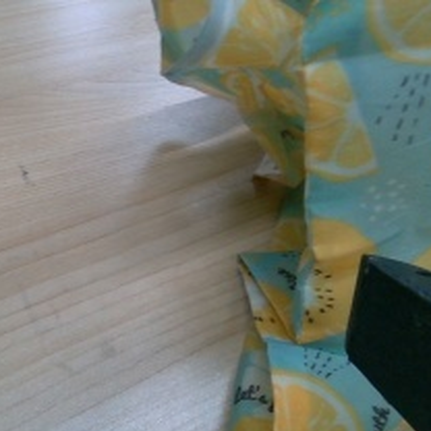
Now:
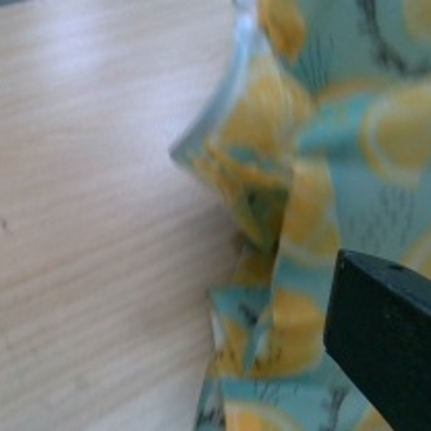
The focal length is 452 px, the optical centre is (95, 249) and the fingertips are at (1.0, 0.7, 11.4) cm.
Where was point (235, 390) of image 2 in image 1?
[282, 359]
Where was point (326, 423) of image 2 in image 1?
[384, 406]
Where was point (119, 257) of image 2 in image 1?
[149, 215]
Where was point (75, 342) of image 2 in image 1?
[101, 304]
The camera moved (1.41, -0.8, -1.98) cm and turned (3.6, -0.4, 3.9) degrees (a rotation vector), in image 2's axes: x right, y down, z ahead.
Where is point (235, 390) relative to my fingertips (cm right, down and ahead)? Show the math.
In image 1: (282, 359)
Lens distortion: small
With the camera's turn undone = (282, 359) rotated by (-3.6, 0.4, -3.9) degrees = (297, 376)
Shift in x = 297 − 235 = 62 px
Pixels from centre = 297 − 95 = 202 px
Depth = (focal length × move right − pixels from centre × move ahead) / shift = (452 × 1.41 − 202 × (-1.98)) / 62 = (637.32 − (-399.96)) / 62 = 1037.28 / 62 = 16.7 cm
Right of the camera = (x − centre x) × depth / focal length = (235 − 95) × 16.7 / 452 = 5.2 cm
Down from the camera = (y − centre y) × depth / focal length = (390 − 249) × 16.7 / 452 = 5.2 cm
Offset = (right, down, depth) − fingertips = (5.2, 5.2, 16.7) − (1.0, 0.7, 11.4) = (4.2, 4.5, 5.3) cm
Between the fingers? no
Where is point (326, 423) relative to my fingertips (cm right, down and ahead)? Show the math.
In image 1: (384, 406)
Lens distortion: small
With the camera's turn undone = (384, 406) rotated by (-3.6, 0.4, -3.9) degrees = (406, 418)
Shift in x = 406 − 326 = 80 px
Pixels from centre = 406 − 95 = 311 px
Depth = (focal length × move right − pixels from centre × move ahead) / shift = (452 × 1.41 − 311 × (-1.98)) / 80 = (637.32 − (-615.78)) / 80 = 1253.1 / 80 = 15.7 cm
Right of the camera ≈ 8.2 cm
Down from the camera ≈ 6.1 cm
Offset = (right, down, depth) − fingertips = (8.2, 6.1, 15.7) − (1.0, 0.7, 11.4) = (7.2, 5.4, 4.3) cm
Between the fingers? no
